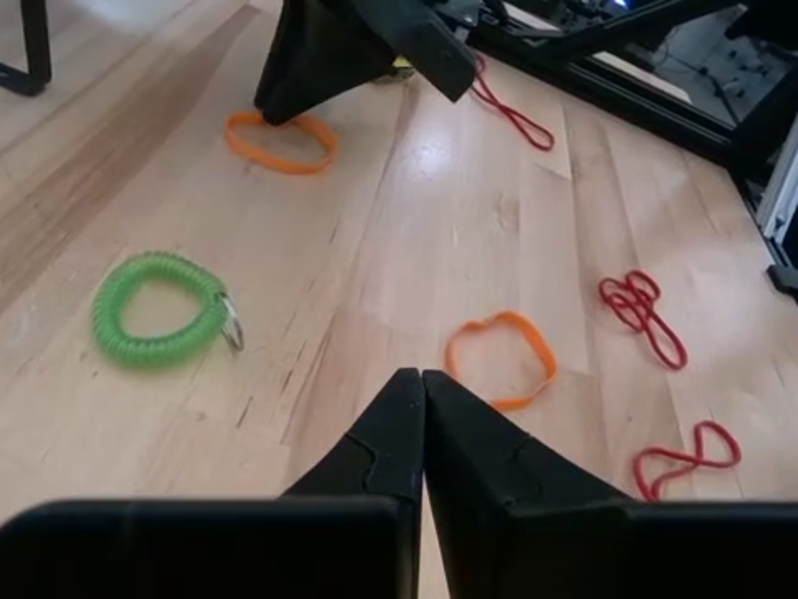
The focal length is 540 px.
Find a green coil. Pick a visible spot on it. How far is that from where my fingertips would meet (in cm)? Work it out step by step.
Where the fingertips would meet: pixel (423, 398), depth: about 11.0 cm
Green coil: pixel (142, 351), depth: about 19.2 cm
Forward = object depth - fingertip depth = 19.2 - 11.0 = 8.2 cm
Right of the fingertips: about -9.3 cm
Down from the fingertips: about -0.2 cm
Straight-line distance = sqrt(forward^2 + right^2 + down^2) = sqrt(8.2^2 + (-9.3)^2 + (-0.2)^2) = 12.4 cm
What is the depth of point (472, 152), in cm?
37.8
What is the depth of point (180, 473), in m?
0.174
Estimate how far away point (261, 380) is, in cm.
20.6
